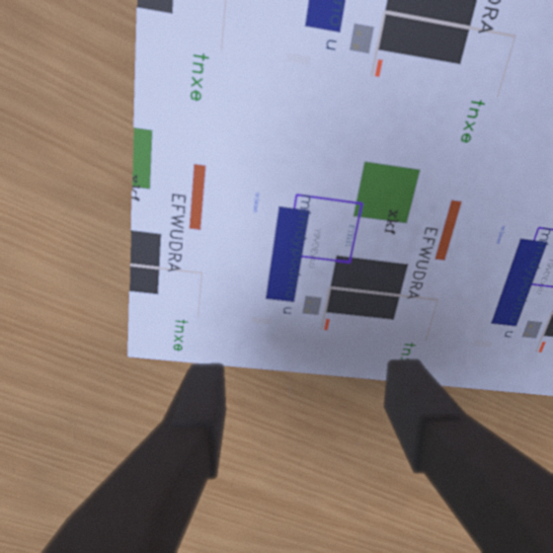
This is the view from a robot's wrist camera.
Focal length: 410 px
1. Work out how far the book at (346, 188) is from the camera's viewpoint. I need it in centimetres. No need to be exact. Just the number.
14
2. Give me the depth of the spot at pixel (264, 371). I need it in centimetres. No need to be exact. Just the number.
18
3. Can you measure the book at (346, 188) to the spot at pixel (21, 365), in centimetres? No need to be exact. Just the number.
15
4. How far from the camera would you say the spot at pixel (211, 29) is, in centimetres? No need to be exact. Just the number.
13
